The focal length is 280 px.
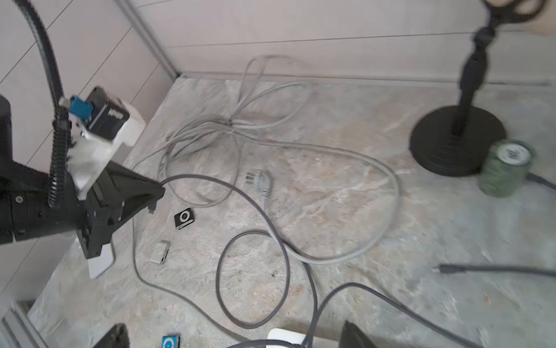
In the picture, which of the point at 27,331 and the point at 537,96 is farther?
the point at 27,331

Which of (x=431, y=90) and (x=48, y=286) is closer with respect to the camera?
(x=431, y=90)

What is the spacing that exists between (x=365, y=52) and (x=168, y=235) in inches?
20.00

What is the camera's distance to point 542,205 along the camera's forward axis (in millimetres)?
419

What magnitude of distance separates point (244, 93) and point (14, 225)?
0.548m

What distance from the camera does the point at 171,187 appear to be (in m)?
0.623

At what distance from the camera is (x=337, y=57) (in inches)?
23.22

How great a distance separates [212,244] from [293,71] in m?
0.402

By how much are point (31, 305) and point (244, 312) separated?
2.002 ft

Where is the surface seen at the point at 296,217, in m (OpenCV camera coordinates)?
(0.027, 0.071, 0.501)

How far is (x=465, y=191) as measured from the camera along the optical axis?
45.1 cm

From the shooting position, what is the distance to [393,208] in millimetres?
464

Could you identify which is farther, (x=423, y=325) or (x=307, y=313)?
(x=307, y=313)

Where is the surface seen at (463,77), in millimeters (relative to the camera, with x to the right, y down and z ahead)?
(216, -108, 385)

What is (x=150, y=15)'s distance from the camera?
68.6 centimetres

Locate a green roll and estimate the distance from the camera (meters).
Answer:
(504, 169), 0.386 meters

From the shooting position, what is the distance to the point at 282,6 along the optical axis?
54.1 centimetres

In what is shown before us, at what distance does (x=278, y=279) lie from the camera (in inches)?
18.05
